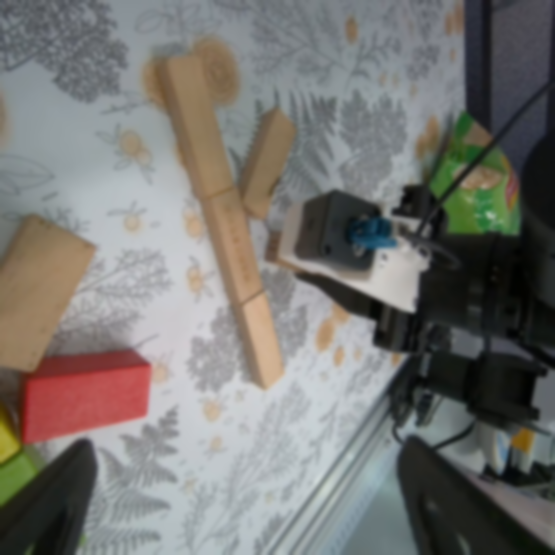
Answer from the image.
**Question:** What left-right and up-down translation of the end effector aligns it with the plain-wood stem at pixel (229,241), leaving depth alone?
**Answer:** Correction is 8 mm left and 11 mm up.

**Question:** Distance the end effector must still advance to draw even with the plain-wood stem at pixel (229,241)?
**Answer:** Approx. 139 mm.

